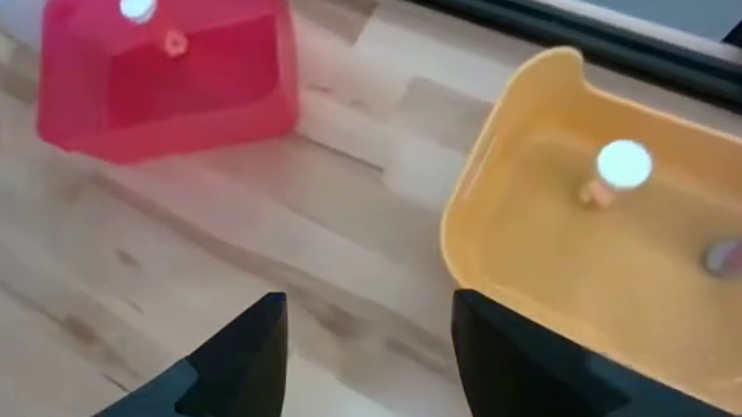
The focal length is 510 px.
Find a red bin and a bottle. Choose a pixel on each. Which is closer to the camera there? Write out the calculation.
Red bin: pixel (169, 67), depth ≈ 42.2 cm
Bottle: pixel (622, 172), depth ≈ 26.4 cm
Depths: 26.4 < 42.2
Closer to the camera: bottle
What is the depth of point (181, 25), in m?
0.414
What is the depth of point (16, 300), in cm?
41.0
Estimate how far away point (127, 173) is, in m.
0.411
